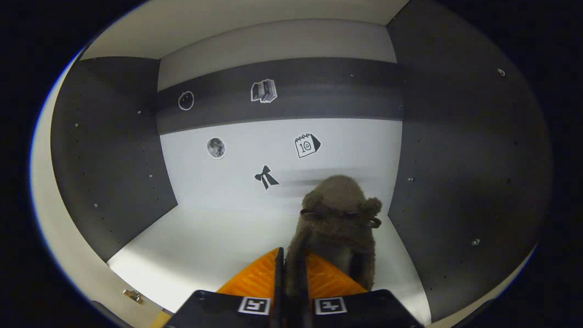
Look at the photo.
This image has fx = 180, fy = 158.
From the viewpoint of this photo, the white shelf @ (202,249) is 0.239 m away.
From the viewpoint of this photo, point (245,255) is 0.235 m away.
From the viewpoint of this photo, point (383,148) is 0.275 m away.
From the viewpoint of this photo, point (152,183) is 0.305 m away.
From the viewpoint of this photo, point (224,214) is 0.358 m away.
